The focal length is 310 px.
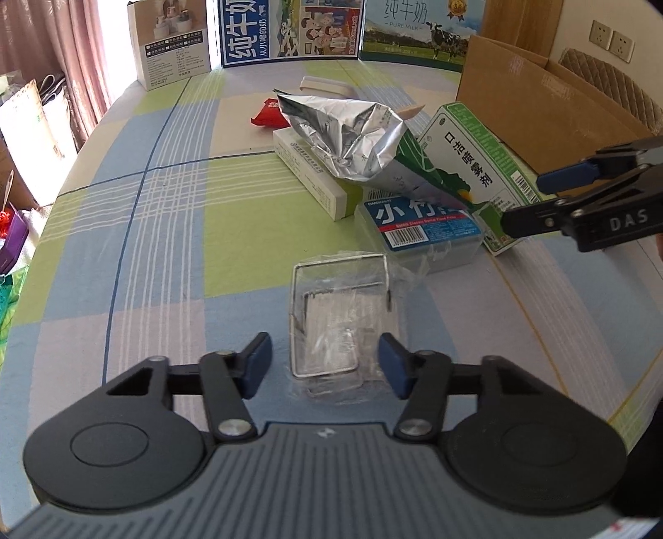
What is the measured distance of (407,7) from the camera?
449 mm

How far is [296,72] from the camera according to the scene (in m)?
0.471

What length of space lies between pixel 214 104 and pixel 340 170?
288mm

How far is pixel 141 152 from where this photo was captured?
0.992ft

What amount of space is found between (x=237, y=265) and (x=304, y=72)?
0.431 m

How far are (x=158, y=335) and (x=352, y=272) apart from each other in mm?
127

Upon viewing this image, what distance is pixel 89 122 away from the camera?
3.525 ft

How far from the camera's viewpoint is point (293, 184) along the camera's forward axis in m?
0.271

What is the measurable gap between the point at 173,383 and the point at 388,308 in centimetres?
11.3

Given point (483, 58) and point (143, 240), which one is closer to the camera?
point (143, 240)

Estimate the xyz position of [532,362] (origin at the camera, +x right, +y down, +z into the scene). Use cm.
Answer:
(14.0, 6.6, 16.7)

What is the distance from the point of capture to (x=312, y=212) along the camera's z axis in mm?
248

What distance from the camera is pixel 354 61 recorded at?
0.535 meters

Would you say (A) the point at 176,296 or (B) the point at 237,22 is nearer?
(A) the point at 176,296

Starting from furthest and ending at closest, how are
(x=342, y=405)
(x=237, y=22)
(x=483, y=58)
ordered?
1. (x=237, y=22)
2. (x=483, y=58)
3. (x=342, y=405)

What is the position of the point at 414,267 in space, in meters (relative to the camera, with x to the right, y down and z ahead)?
(0.058, 0.002, 0.197)

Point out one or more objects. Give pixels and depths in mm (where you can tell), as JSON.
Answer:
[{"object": "wire hook rack", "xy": [342, 328]}, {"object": "white carton", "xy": [309, 174], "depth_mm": 247}]

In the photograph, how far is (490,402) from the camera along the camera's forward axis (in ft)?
0.212
